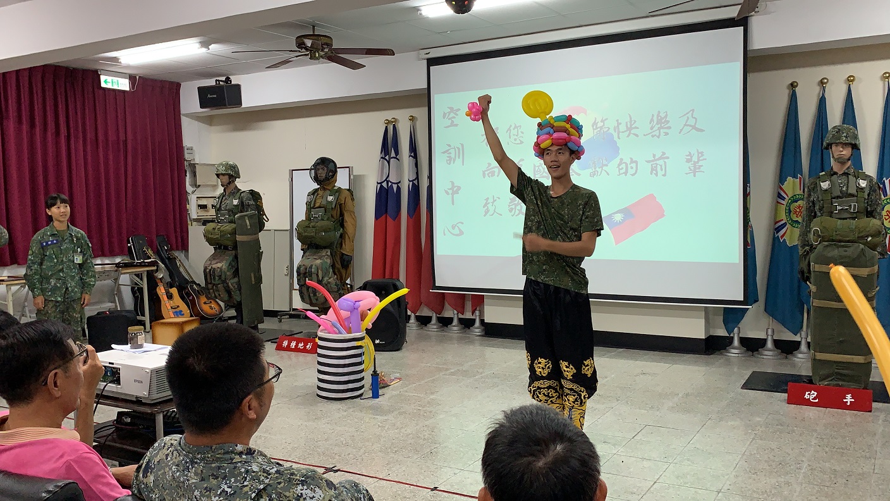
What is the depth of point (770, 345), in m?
5.836
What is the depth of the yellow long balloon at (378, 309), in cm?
488.3
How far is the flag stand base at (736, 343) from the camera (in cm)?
598.4
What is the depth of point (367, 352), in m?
4.992
